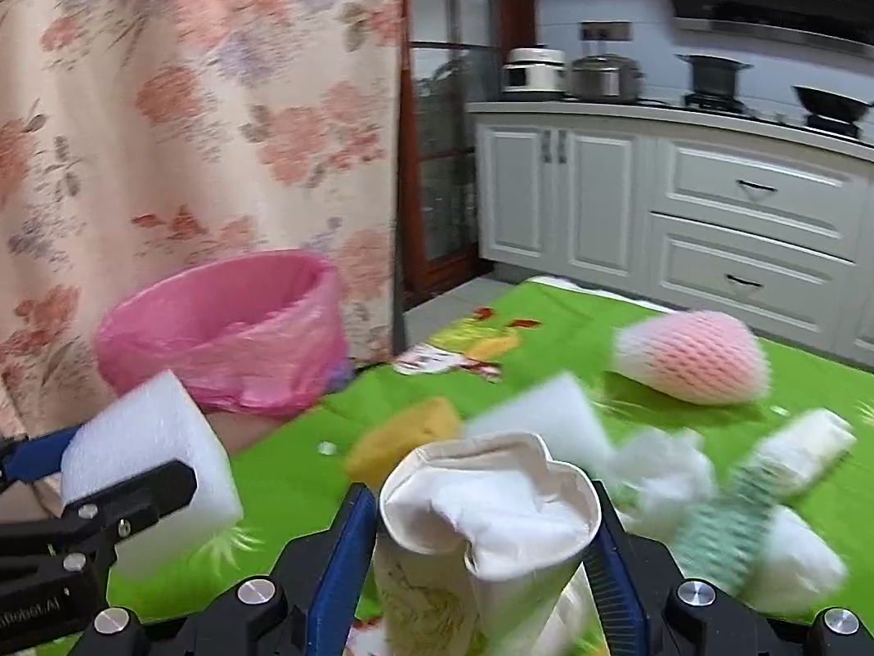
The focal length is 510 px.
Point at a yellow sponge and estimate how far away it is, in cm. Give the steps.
Location: (432, 420)
Edges: (348, 478), (451, 406)
Size in the image = √((451 − 348)² + (478 − 406)²) = 126 px
Actual size ≈ 7.3 cm
Distance from the camera = focal length × actual size ÷ size in the image = 510 × 7.3 ÷ 126 = 29.5 cm
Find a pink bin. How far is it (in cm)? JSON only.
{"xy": [251, 332], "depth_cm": 33.8}
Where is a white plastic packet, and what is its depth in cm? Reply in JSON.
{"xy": [492, 524], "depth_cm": 10.0}
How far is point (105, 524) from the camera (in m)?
0.121
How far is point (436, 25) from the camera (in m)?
1.806
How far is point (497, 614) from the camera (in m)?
0.098
